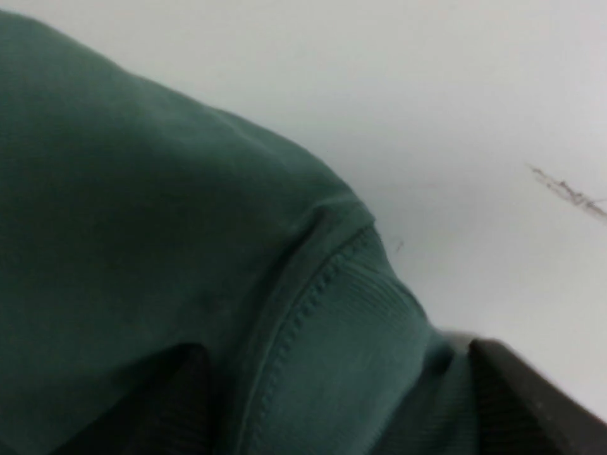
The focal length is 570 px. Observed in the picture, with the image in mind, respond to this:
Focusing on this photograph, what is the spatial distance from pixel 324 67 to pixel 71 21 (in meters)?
0.059

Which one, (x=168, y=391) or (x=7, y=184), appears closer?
(x=168, y=391)

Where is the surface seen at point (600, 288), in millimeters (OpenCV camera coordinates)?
(58, 12, 111)

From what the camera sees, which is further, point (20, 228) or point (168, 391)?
point (20, 228)

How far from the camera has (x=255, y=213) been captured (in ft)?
0.372

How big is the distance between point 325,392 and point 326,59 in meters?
0.068

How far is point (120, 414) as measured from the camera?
0.289 ft

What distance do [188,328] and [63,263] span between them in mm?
29

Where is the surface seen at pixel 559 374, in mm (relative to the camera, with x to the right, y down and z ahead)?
(51, 29, 113)

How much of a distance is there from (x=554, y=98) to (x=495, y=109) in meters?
0.011

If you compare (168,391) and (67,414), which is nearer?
(168,391)

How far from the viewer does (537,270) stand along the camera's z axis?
0.373ft

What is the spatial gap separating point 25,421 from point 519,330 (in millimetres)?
103

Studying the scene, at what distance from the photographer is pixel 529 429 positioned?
85 millimetres

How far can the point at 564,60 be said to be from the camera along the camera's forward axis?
112 millimetres

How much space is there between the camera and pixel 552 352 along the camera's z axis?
114mm

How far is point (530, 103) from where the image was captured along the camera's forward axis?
11.3 cm

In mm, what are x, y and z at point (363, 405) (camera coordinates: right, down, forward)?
(11, 32, 103)

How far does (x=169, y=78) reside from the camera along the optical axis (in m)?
0.129

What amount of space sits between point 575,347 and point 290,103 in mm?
76

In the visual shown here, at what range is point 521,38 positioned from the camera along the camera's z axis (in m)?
0.113
